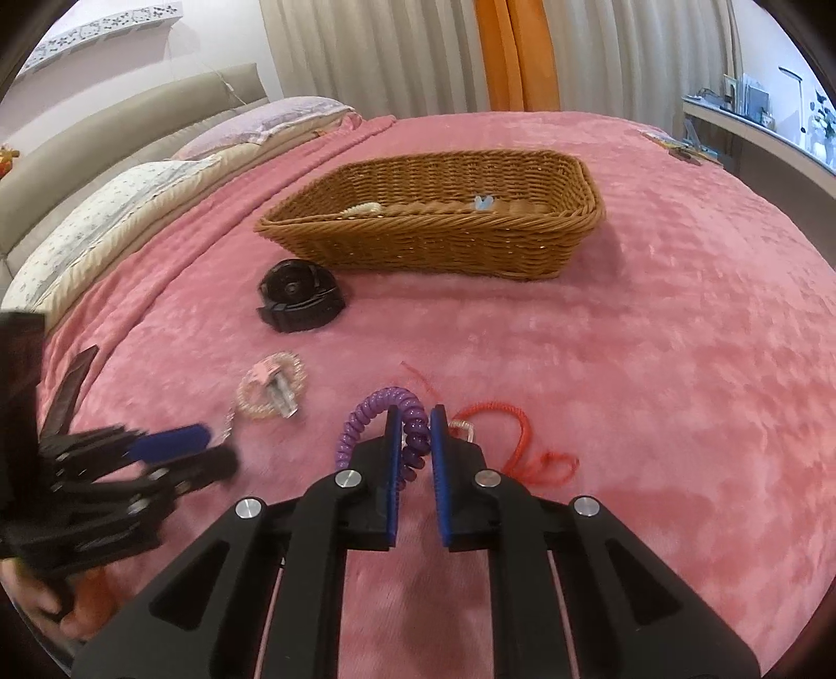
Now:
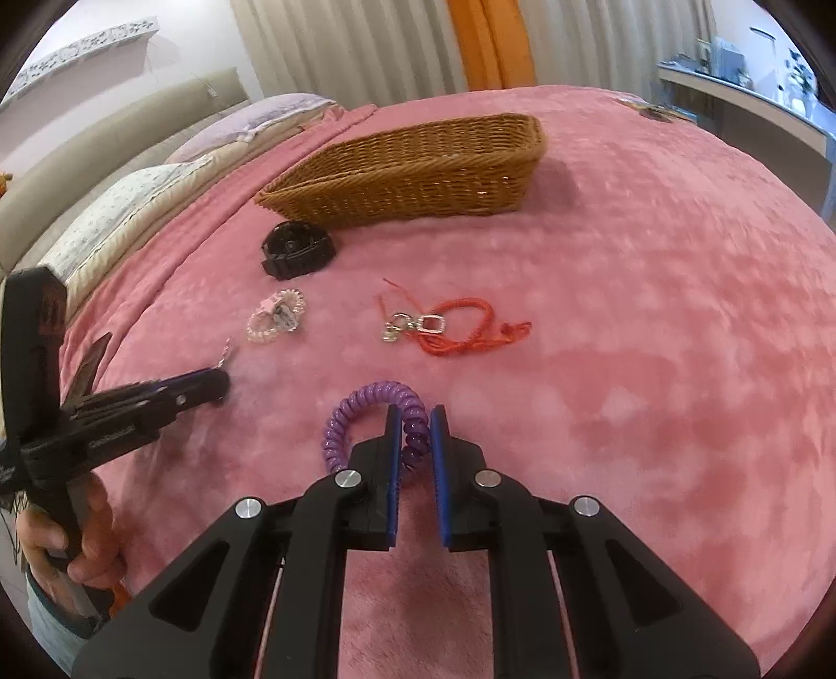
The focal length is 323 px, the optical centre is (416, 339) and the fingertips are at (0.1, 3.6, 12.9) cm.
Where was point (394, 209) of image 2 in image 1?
[417, 259]
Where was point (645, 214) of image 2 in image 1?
[692, 294]
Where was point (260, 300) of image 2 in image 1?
[254, 358]
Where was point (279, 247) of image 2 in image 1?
[279, 290]
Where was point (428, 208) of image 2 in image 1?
[456, 264]
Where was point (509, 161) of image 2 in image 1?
[564, 229]
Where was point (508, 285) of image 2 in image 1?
[549, 389]
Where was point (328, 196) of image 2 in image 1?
[340, 237]
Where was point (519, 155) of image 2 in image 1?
[576, 224]
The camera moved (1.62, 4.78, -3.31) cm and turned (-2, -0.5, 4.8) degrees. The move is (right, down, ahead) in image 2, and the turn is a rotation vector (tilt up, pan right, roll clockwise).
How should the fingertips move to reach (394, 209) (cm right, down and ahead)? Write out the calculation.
Same point in image 1: (417, 259)
Lens distortion: too large to triangulate
Estimated depth ≈ 27.4 cm
Right of the camera ≈ -2.0 cm
Down from the camera ≈ -11.8 cm
Offset = (right, down, depth) - fingertips = (-2.0, -11.8, 27.4) - (0.1, 3.6, 12.9) = (-2.1, -15.4, 14.5) cm
Between the fingers? no
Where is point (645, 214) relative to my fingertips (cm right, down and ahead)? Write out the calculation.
Same point in image 1: (692, 294)
Lens distortion: too large to triangulate
Estimated depth ≈ 21.0 cm
Right of the camera ≈ 19.6 cm
Down from the camera ≈ -10.7 cm
Offset = (right, down, depth) - fingertips = (19.6, -10.7, 21.0) - (0.1, 3.6, 12.9) = (19.5, -14.3, 8.1) cm
Between the fingers? no
